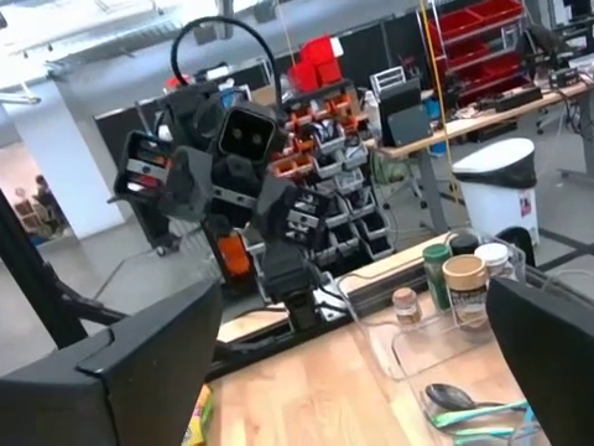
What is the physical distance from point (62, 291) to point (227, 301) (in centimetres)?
231.8

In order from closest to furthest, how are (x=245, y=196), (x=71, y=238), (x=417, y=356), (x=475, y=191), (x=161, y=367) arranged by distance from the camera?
1. (x=161, y=367)
2. (x=245, y=196)
3. (x=417, y=356)
4. (x=475, y=191)
5. (x=71, y=238)

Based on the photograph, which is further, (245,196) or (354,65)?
(354,65)

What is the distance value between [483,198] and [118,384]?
2.323 metres

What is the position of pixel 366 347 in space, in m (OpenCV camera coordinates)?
(0.114, 0.201, 0.641)

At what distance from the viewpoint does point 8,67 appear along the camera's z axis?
14.094 feet

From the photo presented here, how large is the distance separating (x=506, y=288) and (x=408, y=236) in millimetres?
2954

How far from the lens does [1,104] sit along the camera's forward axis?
4.534 meters

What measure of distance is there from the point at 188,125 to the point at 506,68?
17.192 feet

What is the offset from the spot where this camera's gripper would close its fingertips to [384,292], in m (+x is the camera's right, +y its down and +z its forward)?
(0.150, 0.113, 0.640)

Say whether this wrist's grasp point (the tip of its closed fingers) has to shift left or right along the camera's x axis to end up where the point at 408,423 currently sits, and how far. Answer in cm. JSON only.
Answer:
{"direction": "right", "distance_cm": 12.2}

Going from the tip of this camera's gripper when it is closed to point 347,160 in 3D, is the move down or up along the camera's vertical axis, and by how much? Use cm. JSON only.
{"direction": "up", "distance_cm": 38.0}

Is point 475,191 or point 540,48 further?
point 540,48

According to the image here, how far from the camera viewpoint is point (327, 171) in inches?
91.05

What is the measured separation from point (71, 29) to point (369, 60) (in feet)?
10.327

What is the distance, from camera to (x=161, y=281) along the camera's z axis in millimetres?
3737

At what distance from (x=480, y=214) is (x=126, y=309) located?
284.7 centimetres

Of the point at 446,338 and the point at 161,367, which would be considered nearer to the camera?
the point at 161,367

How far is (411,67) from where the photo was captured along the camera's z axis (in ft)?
15.340

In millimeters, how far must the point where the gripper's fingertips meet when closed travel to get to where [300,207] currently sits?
273

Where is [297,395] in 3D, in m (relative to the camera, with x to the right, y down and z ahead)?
(0.002, 0.258, 0.595)

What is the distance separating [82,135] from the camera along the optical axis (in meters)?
4.721

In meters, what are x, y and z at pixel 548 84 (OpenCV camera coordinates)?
(1.568, -0.859, 2.402)

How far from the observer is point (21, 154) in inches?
184.33

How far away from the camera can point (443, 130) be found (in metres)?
2.293

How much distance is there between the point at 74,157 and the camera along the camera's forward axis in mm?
4784

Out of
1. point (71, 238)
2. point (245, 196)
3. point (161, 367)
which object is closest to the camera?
point (161, 367)
